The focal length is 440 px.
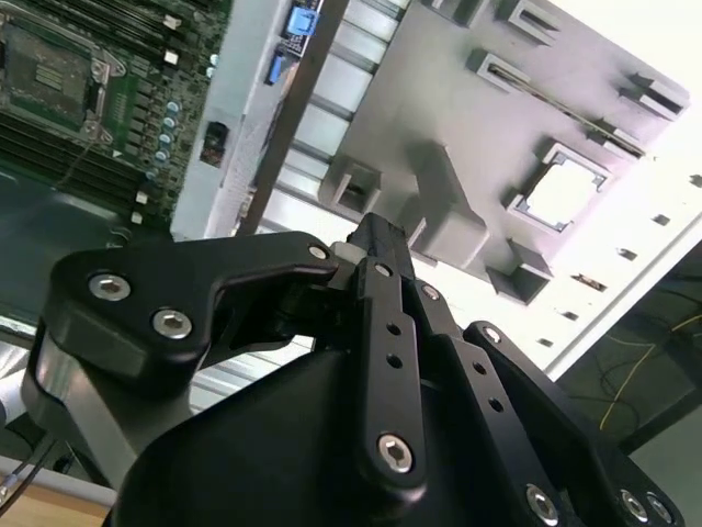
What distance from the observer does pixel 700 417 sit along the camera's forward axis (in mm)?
1612

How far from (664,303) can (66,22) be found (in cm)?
163.8

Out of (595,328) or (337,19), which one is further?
(595,328)

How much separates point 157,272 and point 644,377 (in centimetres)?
193.2

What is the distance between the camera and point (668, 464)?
5.375 ft

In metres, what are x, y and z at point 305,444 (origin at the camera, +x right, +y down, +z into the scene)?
(-0.007, 0.028, 0.066)

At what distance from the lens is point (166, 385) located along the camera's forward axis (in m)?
0.07

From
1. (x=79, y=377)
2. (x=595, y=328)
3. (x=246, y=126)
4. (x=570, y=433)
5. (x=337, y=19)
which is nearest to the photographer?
(x=79, y=377)

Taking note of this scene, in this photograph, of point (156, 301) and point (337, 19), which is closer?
point (156, 301)

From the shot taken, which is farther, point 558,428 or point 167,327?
point 558,428

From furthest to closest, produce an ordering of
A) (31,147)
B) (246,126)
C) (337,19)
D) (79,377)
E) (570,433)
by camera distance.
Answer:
(31,147) → (337,19) → (246,126) → (570,433) → (79,377)

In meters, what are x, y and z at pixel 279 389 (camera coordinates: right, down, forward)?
(-0.012, 0.022, 0.074)

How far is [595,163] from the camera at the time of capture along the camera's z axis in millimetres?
338

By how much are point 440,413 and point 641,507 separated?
0.04 m

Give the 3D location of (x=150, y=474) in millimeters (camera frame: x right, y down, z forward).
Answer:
(-25, 26, 53)

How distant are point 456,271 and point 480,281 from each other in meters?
0.03

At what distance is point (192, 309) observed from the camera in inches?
2.97

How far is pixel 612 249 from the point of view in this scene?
1.295ft

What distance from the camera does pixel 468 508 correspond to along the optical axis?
2.65 inches

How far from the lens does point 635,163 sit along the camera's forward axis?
0.32 metres

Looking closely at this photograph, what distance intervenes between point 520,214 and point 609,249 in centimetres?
10.5

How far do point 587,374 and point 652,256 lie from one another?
1.41 meters

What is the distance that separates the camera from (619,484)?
80 mm
